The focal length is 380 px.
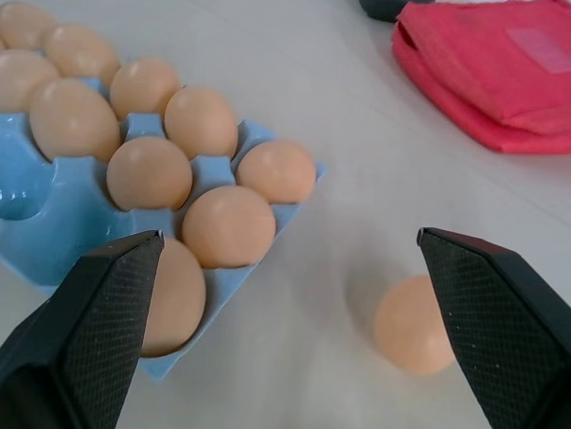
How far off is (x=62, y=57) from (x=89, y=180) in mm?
85

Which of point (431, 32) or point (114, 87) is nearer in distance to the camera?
point (114, 87)

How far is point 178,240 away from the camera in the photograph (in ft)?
0.514

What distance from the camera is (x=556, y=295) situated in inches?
2.61

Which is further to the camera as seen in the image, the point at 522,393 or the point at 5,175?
the point at 5,175

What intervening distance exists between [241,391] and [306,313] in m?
0.043

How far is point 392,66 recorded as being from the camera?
324 mm

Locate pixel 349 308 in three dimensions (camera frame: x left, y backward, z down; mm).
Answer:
(-29, -168, 42)

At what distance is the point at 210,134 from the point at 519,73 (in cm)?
26.5

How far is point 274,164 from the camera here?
17.7cm

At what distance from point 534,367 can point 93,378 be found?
0.239 ft

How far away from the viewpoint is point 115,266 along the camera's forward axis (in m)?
0.072

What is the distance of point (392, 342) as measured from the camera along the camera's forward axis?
0.144m

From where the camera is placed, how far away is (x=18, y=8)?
20.0 centimetres

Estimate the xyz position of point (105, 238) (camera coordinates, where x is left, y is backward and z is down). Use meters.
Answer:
(0.075, -0.154, 0.010)

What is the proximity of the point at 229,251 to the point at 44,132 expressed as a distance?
9.9 cm

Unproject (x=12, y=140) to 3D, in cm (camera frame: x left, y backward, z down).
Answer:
(11.9, -15.8, -3.2)

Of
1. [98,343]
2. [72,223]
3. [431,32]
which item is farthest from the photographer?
[431,32]

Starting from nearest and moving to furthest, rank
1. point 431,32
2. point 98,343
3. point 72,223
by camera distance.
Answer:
point 98,343
point 72,223
point 431,32

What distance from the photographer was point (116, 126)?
17.9cm

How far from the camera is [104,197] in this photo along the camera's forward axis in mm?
158

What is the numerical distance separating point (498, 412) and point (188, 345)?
0.090m

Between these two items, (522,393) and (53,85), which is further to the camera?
(53,85)
